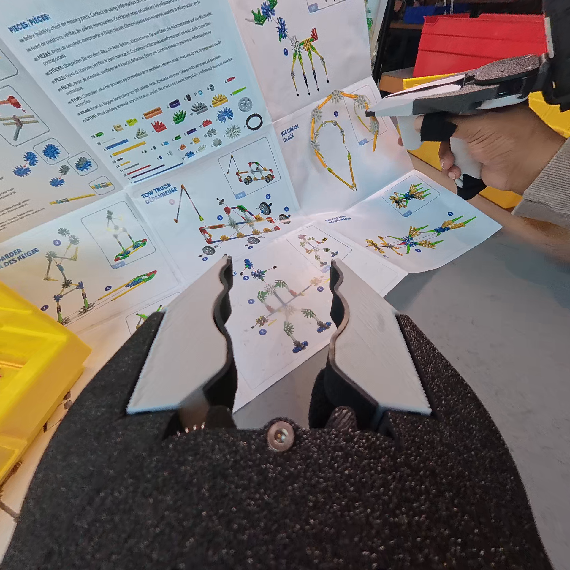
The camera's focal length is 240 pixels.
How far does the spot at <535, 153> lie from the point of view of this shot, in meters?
0.235 m

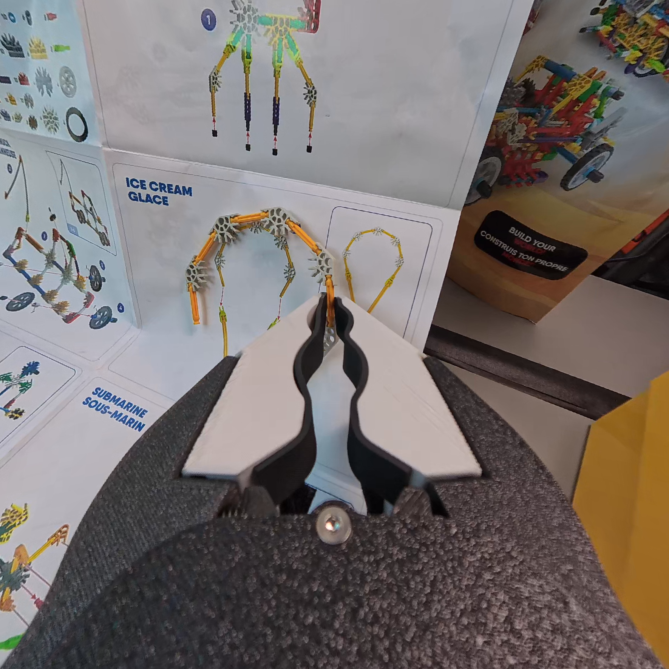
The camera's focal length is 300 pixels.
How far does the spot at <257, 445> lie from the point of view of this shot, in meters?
0.069 m

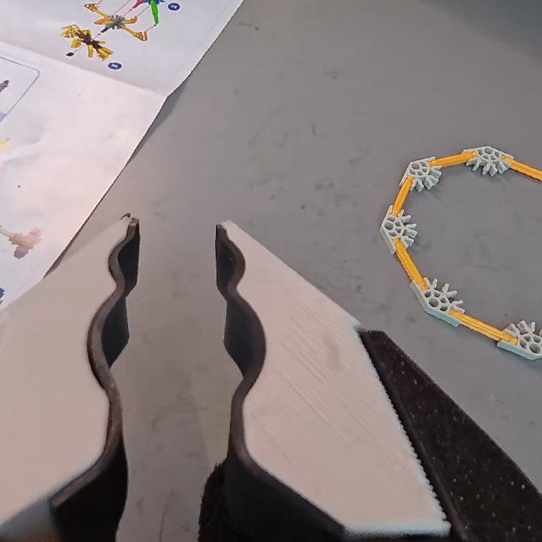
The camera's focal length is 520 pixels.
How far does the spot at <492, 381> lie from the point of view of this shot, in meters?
0.205 m

